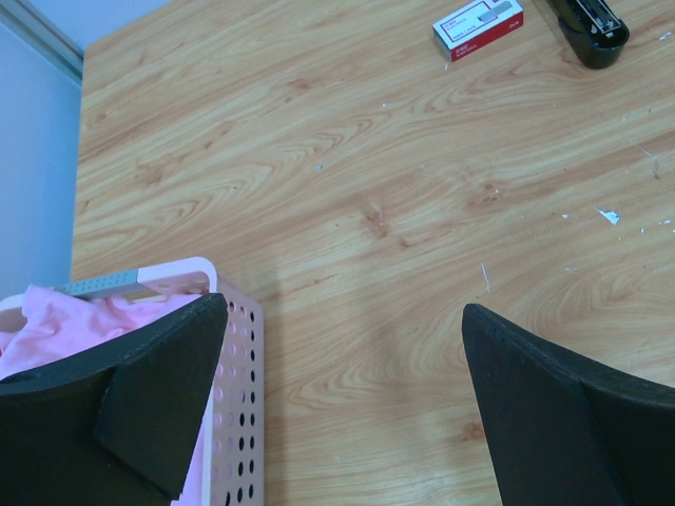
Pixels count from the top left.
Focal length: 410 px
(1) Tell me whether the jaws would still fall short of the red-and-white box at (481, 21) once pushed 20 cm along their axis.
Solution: Yes.
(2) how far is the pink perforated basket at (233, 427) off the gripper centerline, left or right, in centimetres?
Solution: Left by 7 cm.
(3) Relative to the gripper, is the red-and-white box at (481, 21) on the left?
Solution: No.
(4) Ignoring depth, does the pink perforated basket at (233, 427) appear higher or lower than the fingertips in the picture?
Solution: Lower.
